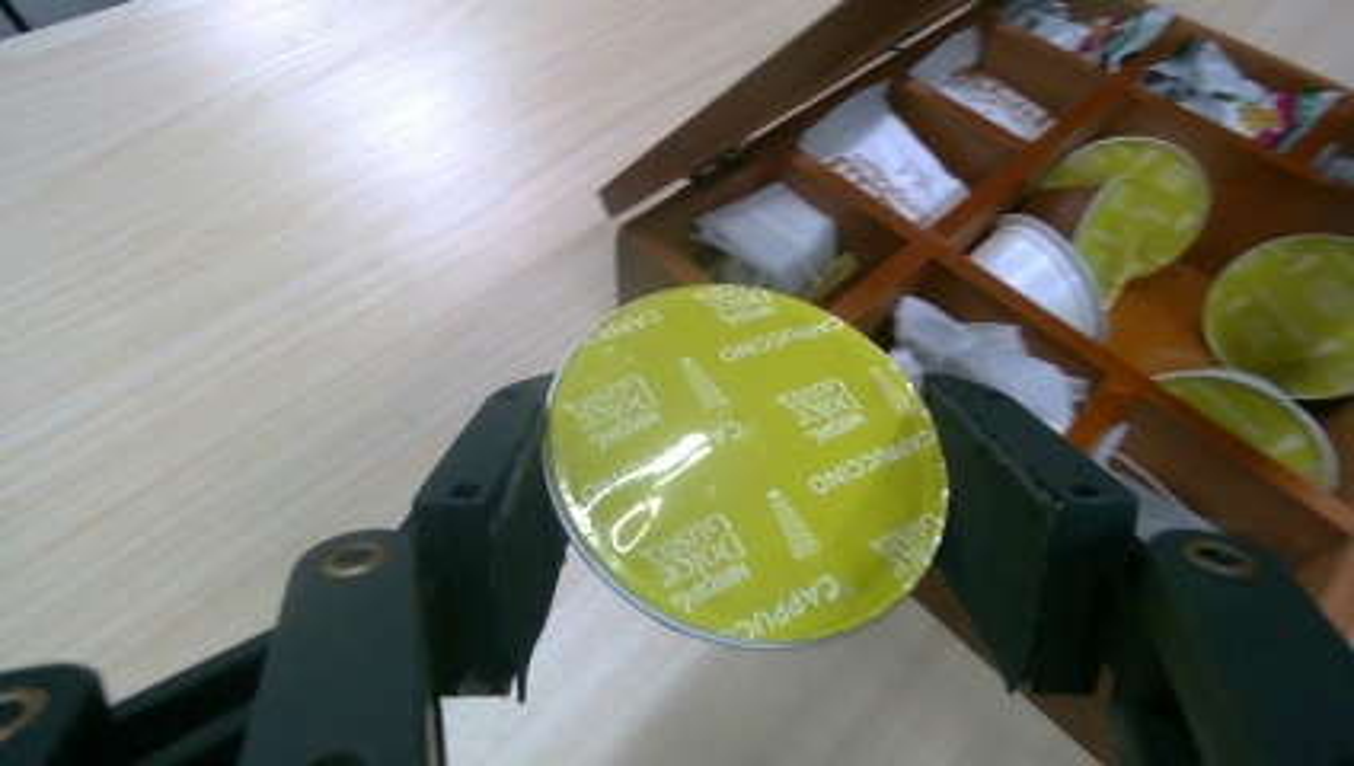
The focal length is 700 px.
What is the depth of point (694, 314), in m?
0.088
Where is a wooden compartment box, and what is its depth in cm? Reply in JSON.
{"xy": [736, 151], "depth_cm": 22.4}
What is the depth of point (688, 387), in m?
0.082
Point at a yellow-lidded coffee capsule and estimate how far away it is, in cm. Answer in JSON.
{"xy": [745, 467], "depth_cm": 7.7}
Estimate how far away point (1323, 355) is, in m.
0.220
